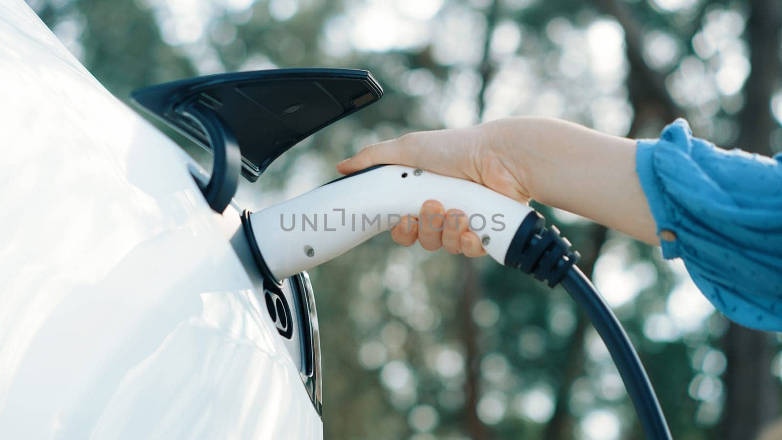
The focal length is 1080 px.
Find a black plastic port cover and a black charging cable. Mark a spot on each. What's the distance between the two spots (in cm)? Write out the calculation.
Black plastic port cover: pixel (262, 105), depth ≈ 81.5 cm
Black charging cable: pixel (565, 273), depth ≈ 87.7 cm
Gap in the image plane ≈ 27.1 cm
Depth gap = 87.7 − 81.5 = 6.2 cm
Total distance = √(gap in the image plane² + depth gap²) = √(27.1² + 6.2²) = 27.8 cm
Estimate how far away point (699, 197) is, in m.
0.785
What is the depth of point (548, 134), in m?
0.897
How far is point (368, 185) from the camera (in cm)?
89.4
